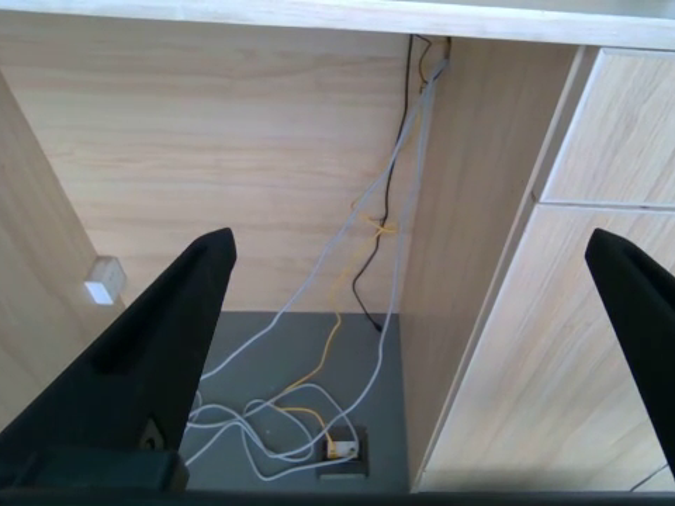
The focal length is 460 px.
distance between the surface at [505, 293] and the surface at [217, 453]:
0.839 m
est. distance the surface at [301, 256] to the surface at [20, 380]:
0.585 m
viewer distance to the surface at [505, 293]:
0.471 m
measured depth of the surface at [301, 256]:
1.154 m
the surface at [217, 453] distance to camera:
1.072 m
